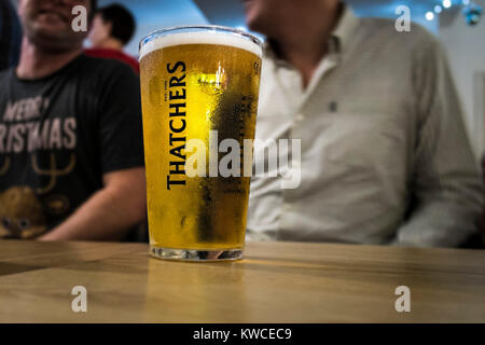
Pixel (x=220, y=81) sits 0.373 m from the camera.
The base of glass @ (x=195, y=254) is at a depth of 0.363 m.
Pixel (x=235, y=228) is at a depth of 0.378 m.
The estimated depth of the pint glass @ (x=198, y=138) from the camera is 0.369 m.
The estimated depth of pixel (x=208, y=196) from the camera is 0.369 m.
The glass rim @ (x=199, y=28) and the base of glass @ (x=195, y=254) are 0.149 m apart.
